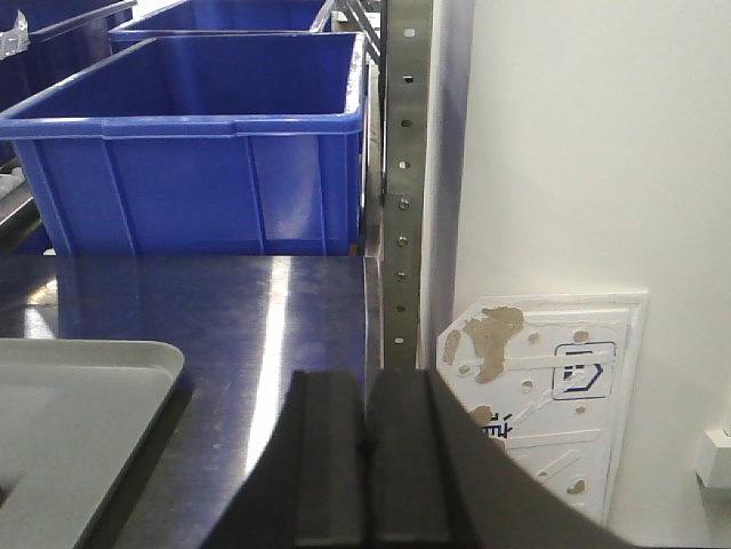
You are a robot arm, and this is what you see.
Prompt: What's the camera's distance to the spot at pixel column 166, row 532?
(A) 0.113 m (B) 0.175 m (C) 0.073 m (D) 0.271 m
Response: (D) 0.271 m

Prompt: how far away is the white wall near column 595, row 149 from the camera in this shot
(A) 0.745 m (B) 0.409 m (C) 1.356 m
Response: (A) 0.745 m

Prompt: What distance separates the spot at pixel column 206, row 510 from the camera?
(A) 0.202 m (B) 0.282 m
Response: (B) 0.282 m

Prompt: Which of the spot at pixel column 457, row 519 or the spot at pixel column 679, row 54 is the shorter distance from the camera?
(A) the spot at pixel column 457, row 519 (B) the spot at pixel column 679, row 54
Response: (A) the spot at pixel column 457, row 519

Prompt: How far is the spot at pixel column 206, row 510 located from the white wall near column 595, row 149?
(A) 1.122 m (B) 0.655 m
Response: (B) 0.655 m

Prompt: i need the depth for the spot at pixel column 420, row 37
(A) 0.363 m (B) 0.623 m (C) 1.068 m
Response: (B) 0.623 m

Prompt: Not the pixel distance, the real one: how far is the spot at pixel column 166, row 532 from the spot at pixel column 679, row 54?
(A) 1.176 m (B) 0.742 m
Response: (B) 0.742 m

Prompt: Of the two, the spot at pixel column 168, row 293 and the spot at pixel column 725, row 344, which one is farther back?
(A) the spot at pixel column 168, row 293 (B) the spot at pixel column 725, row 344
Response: (B) the spot at pixel column 725, row 344

